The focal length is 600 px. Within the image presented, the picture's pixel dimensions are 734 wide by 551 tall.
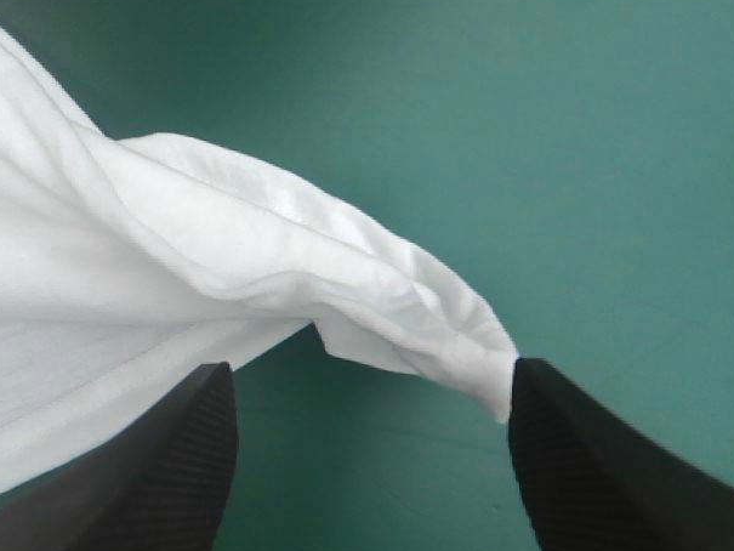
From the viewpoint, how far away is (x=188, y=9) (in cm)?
17.6

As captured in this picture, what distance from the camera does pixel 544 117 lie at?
7.18 inches

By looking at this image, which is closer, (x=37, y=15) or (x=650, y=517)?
(x=650, y=517)

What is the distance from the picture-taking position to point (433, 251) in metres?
0.184

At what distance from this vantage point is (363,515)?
0.622ft

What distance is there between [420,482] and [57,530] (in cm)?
13.7

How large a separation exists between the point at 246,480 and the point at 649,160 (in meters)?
0.157

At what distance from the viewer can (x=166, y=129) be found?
17.8 centimetres

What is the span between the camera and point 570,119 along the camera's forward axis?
183mm

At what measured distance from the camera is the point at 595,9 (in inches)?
7.12

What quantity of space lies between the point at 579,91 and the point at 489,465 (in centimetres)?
11.8

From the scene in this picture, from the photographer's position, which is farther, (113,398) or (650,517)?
(113,398)

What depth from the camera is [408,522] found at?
7.50 inches

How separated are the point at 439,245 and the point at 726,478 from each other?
11.6cm

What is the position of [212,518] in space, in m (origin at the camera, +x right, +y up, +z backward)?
(-0.027, -0.043, -0.109)

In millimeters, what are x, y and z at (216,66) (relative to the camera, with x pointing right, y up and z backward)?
(-45, 63, -177)

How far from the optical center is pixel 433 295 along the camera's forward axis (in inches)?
6.98

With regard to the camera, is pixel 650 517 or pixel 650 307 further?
pixel 650 307

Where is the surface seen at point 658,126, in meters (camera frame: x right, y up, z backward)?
(0.089, 0.046, -0.184)

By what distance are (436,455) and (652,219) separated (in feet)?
0.324

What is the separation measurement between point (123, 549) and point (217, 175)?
0.395ft
